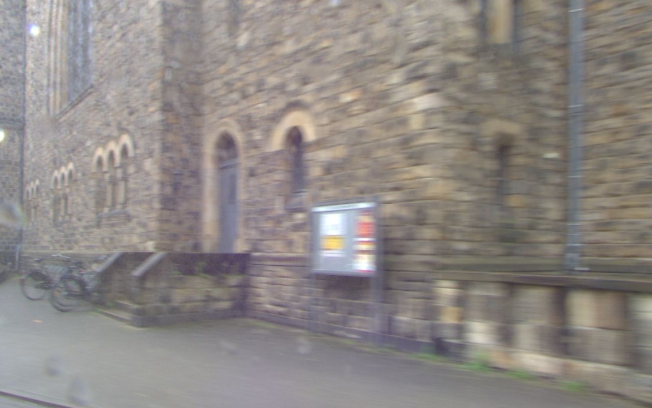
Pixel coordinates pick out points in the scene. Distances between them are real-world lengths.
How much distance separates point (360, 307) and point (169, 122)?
640cm

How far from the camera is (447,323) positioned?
6.77 m

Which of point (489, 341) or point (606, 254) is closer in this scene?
point (489, 341)

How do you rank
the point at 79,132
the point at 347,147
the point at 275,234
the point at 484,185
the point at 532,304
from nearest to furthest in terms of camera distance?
the point at 532,304 → the point at 484,185 → the point at 347,147 → the point at 275,234 → the point at 79,132

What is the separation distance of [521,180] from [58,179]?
16711 mm

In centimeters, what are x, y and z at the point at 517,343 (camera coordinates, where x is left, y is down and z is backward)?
(-213, 151, -628)

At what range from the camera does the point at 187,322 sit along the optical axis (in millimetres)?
9429

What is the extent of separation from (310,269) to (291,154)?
2245 mm

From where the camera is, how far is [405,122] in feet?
25.1

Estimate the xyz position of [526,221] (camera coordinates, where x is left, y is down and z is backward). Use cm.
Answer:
(-294, 25, -844)

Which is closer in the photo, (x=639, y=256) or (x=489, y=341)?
(x=489, y=341)

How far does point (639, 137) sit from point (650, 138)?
0.13 meters

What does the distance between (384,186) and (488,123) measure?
1658 millimetres

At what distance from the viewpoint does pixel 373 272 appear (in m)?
7.37

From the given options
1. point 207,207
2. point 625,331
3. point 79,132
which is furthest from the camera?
point 79,132

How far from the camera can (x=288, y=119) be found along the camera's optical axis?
9.77 meters

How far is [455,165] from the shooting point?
7.46 metres

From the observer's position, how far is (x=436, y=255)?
7.11 meters

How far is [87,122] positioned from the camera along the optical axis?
1616cm

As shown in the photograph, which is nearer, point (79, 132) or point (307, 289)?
point (307, 289)

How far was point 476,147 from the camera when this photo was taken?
7.69m

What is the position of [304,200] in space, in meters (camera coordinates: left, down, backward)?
(0.39, -0.05, -9.50)

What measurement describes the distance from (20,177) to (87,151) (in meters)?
10.4
